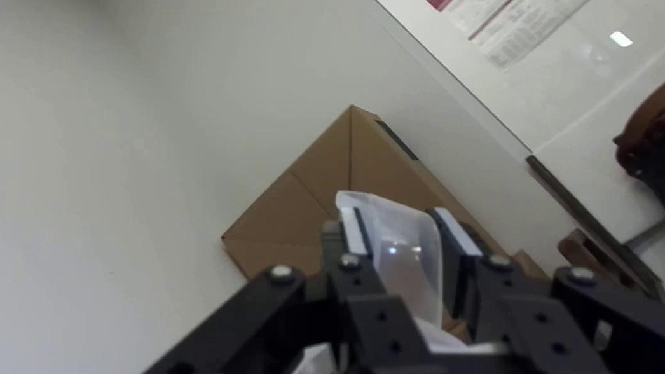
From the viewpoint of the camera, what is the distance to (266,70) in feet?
4.545

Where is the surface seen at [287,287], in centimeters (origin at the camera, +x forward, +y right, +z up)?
(11.5, -1.1, -2.5)

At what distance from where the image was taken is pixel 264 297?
110 mm

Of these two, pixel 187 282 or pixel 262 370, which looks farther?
pixel 187 282

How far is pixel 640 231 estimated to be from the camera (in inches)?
45.75

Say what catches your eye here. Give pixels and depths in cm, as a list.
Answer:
- poster [526, 4]: 204.0 cm

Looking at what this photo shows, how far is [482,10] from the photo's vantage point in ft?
6.984

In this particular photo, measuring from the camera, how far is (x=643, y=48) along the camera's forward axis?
1833mm

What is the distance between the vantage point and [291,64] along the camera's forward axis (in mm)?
1349

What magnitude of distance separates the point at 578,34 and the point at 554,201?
1179mm

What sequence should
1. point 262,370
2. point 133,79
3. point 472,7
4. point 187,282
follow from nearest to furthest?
point 262,370 < point 187,282 < point 133,79 < point 472,7

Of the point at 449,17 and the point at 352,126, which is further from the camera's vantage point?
the point at 449,17

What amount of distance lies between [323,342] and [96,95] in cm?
140.3

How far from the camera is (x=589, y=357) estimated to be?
3.48 inches

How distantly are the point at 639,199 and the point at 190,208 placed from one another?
112.9cm

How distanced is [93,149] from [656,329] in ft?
4.042

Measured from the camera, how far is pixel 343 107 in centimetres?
128.9

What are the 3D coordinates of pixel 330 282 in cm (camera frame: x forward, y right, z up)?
(12.1, -0.1, -2.5)
